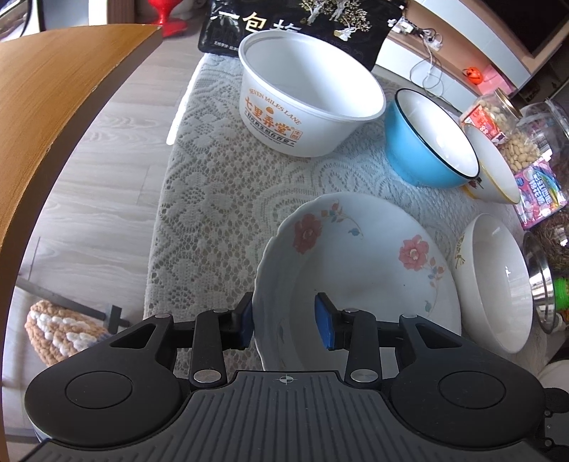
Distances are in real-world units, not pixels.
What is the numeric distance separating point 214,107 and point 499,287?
40.8 cm

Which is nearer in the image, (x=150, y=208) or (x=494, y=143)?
(x=494, y=143)

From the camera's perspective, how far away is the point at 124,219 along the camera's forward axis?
21.98 inches

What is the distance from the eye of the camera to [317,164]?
0.870ft

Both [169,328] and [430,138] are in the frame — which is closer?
[169,328]

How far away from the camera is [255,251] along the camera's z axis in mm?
203

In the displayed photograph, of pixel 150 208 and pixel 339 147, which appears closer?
pixel 339 147

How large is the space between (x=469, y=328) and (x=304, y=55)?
0.33m

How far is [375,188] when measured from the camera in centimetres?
28.3

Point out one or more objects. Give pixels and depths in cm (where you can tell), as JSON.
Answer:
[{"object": "black package", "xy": [302, 21], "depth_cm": 24.5}, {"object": "candy bag", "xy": [540, 192]}, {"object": "blue bowl", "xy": [424, 143], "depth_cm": 22.6}, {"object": "lettered white tub", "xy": [309, 96]}, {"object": "steel bowl", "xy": [540, 284]}, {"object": "knitted cushion", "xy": [60, 331]}]

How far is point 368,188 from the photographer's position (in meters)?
0.28

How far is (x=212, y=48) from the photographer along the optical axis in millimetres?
282

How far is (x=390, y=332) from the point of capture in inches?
3.33

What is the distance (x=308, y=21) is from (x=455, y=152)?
25.1 centimetres

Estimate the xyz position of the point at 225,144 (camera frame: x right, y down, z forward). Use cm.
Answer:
(-5.5, -8.2, 23.0)

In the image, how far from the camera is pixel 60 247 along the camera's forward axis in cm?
47.2

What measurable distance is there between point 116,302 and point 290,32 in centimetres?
58.1

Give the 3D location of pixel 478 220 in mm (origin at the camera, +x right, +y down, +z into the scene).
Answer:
(208, -14, 230)
